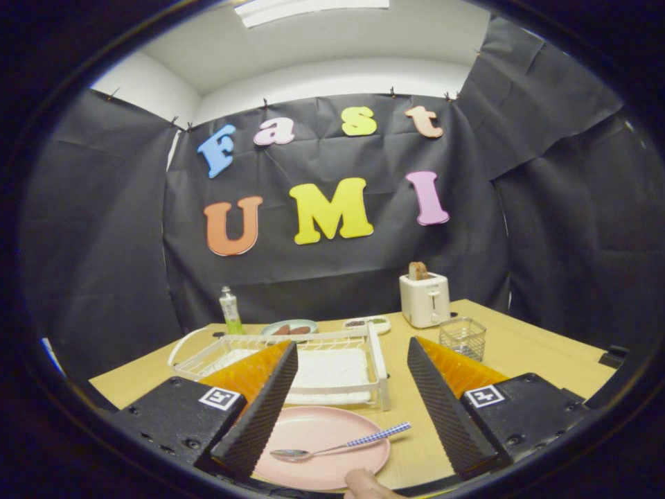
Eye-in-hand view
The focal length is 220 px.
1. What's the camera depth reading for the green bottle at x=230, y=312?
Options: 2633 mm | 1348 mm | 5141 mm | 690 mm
690 mm
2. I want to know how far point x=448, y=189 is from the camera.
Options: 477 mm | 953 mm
953 mm
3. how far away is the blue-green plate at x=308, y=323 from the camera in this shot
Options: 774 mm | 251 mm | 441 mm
774 mm
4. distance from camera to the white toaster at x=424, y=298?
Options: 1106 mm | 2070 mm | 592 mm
592 mm
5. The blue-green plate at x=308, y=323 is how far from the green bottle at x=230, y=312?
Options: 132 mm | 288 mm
288 mm
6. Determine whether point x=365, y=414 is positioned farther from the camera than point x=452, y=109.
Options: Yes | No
No
